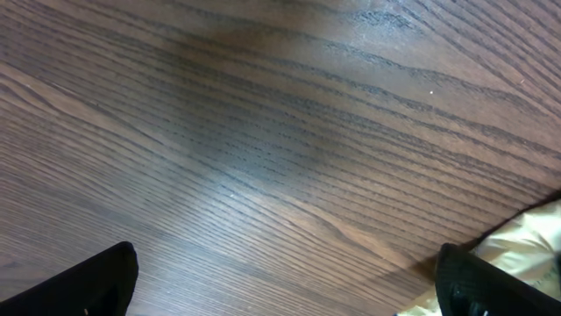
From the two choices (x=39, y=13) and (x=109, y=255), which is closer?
(x=109, y=255)

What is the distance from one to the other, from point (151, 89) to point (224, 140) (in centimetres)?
5.0

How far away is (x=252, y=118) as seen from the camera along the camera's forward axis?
0.545 feet

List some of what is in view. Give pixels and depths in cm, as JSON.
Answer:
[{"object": "packet", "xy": [526, 250], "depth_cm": 19.9}]

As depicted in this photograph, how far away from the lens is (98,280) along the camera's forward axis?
0.07m

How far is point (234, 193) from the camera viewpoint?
0.626 ft

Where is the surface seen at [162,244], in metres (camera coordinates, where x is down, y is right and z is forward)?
(0.064, -0.089, 0.214)

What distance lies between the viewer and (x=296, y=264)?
8.65 inches

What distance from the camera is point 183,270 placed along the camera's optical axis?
226mm

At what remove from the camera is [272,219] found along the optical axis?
19.9cm

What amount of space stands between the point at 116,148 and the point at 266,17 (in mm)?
121

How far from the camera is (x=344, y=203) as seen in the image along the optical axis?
0.629ft

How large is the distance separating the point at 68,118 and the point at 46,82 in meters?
0.02

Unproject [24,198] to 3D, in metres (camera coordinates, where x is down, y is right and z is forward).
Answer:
(0.028, -0.180, 0.197)

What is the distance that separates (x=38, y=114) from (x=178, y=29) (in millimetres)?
103

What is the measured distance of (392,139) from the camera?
170mm

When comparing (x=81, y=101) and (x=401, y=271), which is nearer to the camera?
(x=81, y=101)

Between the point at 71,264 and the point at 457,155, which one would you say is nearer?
the point at 457,155
